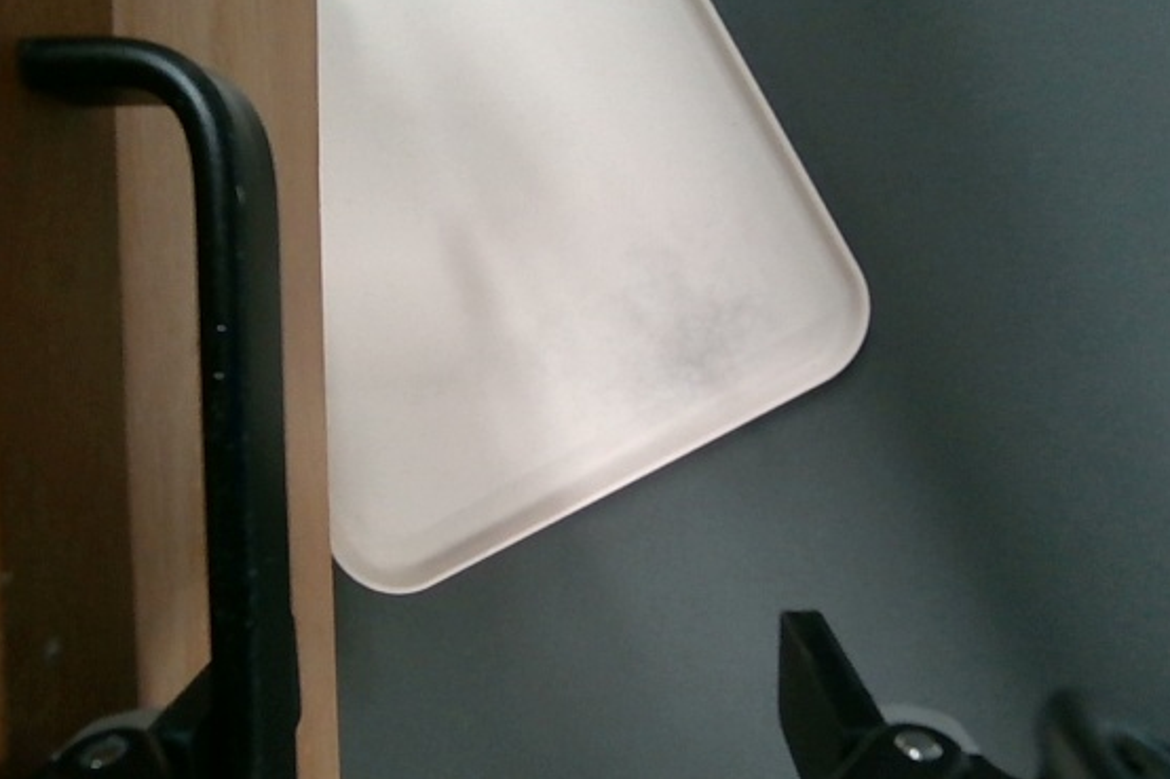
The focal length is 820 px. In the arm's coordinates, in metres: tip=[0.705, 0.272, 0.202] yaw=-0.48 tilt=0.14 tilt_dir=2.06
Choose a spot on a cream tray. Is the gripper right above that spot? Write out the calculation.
Cream tray: at (529, 220)
Where the gripper would land: (619, 441)
Offset right in the image ≈ -0.037 m
Offset up in the image ≈ 0.100 m
Image right, in the arm's axes = (cos(yaw), sin(yaw)) = (cos(-0.48), sin(-0.48)) = (0.887, -0.462)
Image up, in the arm's axes = (-sin(yaw), cos(yaw)) = (0.462, 0.887)
Move = offset right × image right + offset up × image up = -0.037 × (0.887, -0.462) + 0.100 × (0.462, 0.887) = (0.013, 0.106) m
Target = tip + move = (0.705, 0.272) + (0.013, 0.106) = (0.718, 0.378) m
Distance to move = √(0.013² + 0.106²) = 0.107 m
Lined up (within 0.02 m)? 0.107 ≥ 0.02, so no
